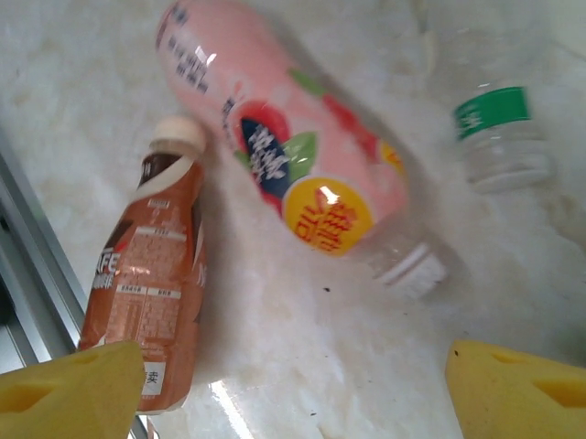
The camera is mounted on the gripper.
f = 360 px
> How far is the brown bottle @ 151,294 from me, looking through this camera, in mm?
173 millimeters.
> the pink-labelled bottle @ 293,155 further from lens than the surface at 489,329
No.
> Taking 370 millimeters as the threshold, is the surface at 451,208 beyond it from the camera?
No.
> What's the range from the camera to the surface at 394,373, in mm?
204 millimeters.
